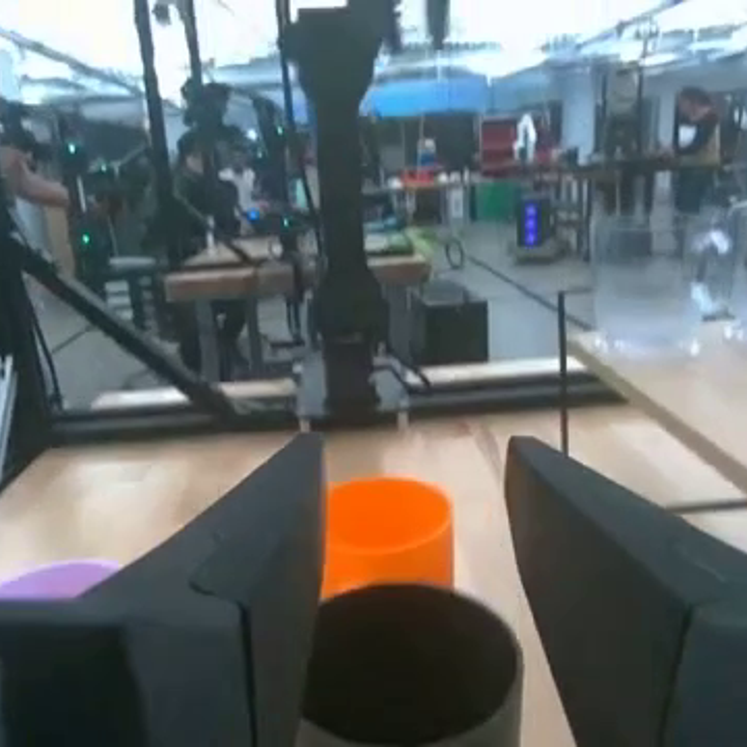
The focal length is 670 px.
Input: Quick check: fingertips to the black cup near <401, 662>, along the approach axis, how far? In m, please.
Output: 0.094 metres
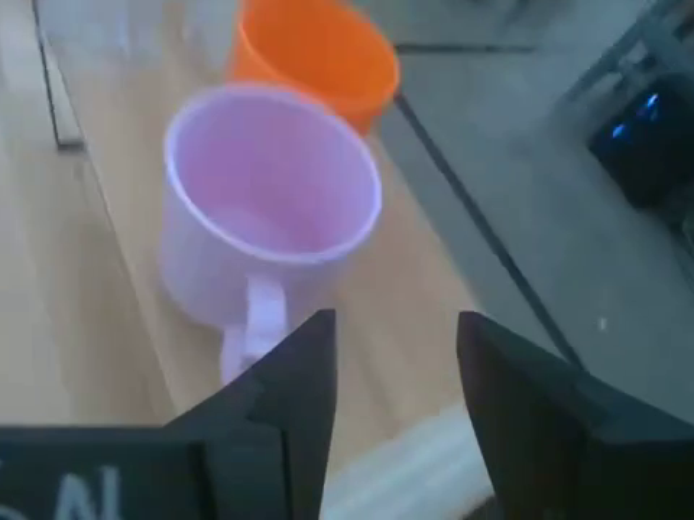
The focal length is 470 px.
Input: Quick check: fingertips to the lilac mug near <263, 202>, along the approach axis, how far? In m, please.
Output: 0.137 metres
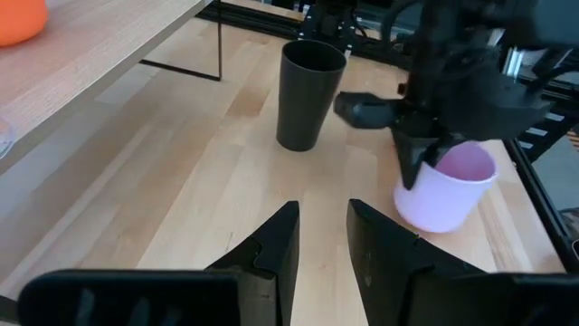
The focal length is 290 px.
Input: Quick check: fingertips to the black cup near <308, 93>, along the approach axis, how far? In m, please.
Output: 0.254 metres
